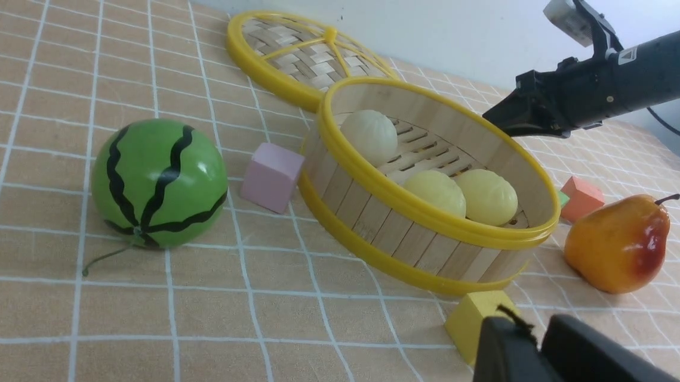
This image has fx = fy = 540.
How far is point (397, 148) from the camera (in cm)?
51.1
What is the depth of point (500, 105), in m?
0.556
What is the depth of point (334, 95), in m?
0.456
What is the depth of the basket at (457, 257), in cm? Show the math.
Real size ~ 19.0 cm
Opposite edges: (313, 128), (532, 250)
Size in the image = sqrt((532 - 313)**2 + (250 - 128)**2) = 251 px
Distance = focal length * real size / size in the image = 540 * 19.0 / 251 = 40.9 cm
